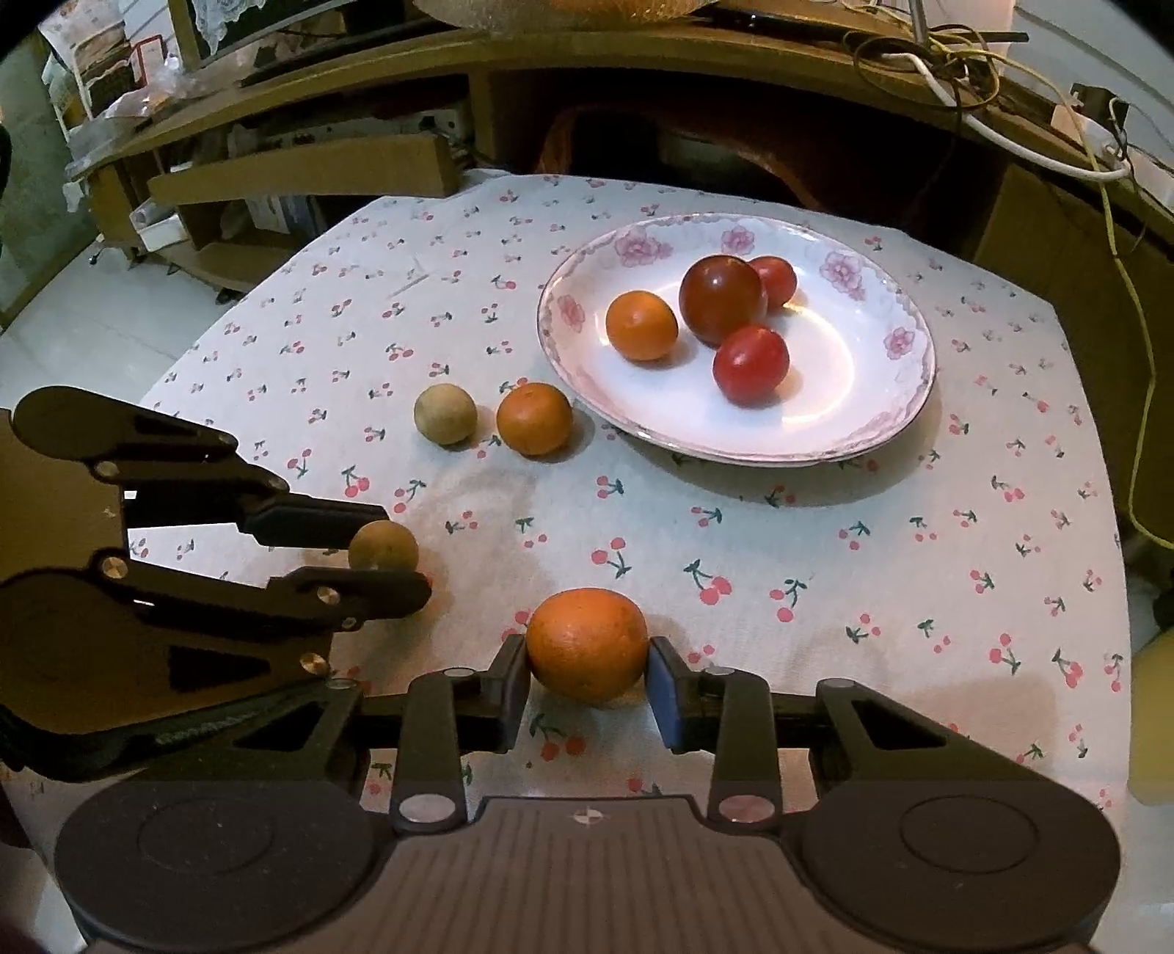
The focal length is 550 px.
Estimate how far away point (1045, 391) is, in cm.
22.5
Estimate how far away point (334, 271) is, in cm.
32.9
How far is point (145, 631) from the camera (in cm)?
8.3
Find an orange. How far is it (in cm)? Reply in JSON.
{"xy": [585, 637], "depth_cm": 13.0}
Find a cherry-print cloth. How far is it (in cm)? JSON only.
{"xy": [947, 568], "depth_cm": 18.1}
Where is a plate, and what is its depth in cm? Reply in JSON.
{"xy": [858, 379], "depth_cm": 22.5}
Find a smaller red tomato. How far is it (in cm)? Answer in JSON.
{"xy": [752, 362], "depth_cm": 20.9}
